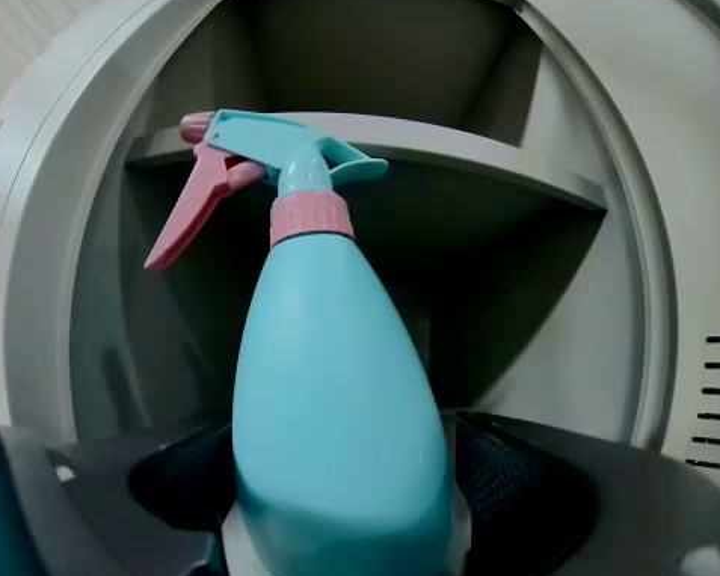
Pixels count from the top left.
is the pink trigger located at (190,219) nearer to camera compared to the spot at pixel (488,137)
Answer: Yes.
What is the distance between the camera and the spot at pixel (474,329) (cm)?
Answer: 27.9 centimetres.
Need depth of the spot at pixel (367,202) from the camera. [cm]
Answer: 16.2 centimetres.
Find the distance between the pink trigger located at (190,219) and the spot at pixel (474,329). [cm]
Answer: 30.8 centimetres.
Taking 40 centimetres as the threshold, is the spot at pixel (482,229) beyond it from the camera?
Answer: No.
